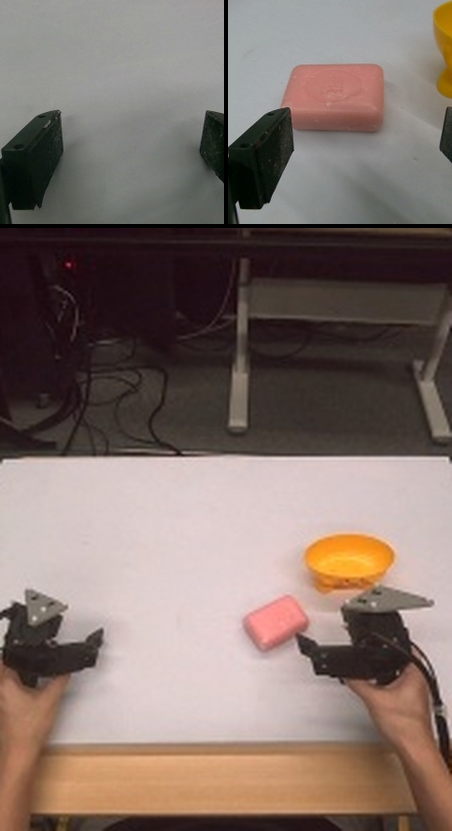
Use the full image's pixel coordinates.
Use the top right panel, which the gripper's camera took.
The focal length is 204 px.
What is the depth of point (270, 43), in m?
0.237
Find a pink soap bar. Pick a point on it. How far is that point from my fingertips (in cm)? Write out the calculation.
Where the fingertips would meet: pixel (366, 123), depth ≈ 11.2 cm
Pink soap bar: pixel (335, 97), depth ≈ 14.8 cm
Ahead = object depth - fingertip depth = 14.8 - 11.2 = 3.6 cm
Right of the fingertips ≈ -1.9 cm
Down from the fingertips ≈ -1.7 cm
Straight-line distance = sqrt(ahead^2 + right^2 + down^2) = sqrt(3.6^2 + (-1.9)^2 + (-1.7)^2) = 4.4 cm
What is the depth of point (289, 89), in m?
0.157
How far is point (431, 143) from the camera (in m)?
0.150
